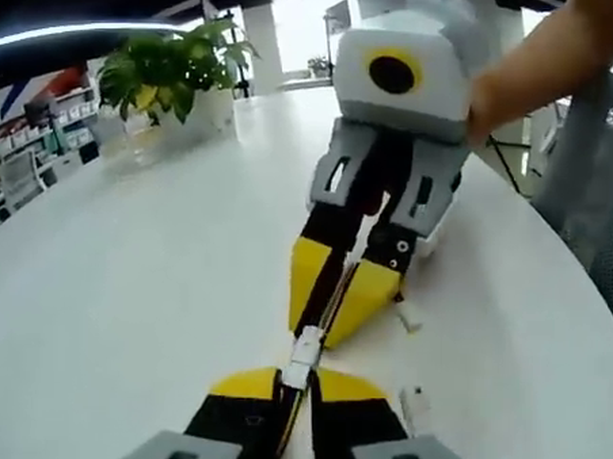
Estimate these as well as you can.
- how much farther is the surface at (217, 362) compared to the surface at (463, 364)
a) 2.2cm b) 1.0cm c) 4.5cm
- a) 2.2cm
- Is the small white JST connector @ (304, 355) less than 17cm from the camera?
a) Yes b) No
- a) Yes
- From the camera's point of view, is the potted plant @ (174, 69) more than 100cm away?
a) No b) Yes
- a) No
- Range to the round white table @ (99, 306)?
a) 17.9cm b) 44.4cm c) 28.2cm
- a) 17.9cm
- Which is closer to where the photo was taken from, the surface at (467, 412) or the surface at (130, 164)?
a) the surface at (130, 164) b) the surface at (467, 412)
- b) the surface at (467, 412)
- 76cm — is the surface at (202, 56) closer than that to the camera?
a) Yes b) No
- a) Yes
